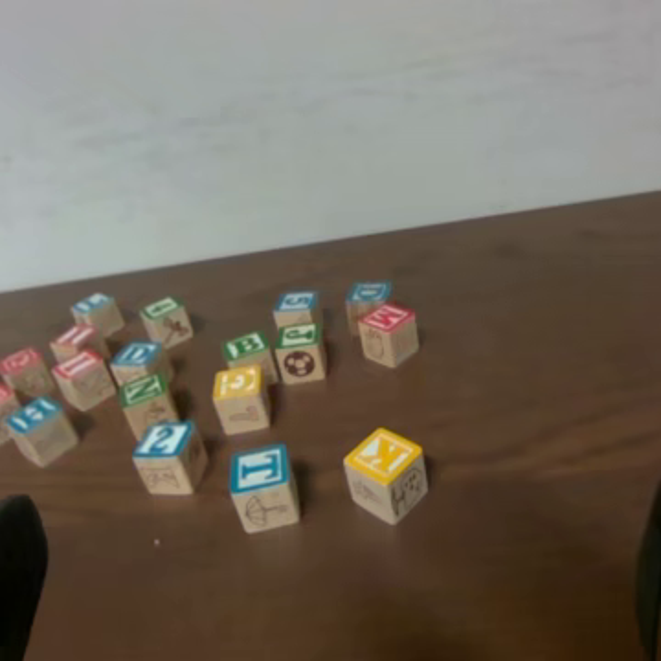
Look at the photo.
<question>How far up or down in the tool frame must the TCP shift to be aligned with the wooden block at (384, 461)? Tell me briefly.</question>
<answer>Move the gripper 111 mm down.</answer>
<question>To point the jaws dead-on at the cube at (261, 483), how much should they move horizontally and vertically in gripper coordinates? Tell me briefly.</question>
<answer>Go 36 mm to the left and 123 mm down.</answer>
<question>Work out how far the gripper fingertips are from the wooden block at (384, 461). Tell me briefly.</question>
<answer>Approximately 203 mm.</answer>
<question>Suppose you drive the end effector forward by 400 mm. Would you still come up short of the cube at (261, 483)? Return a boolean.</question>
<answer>false</answer>
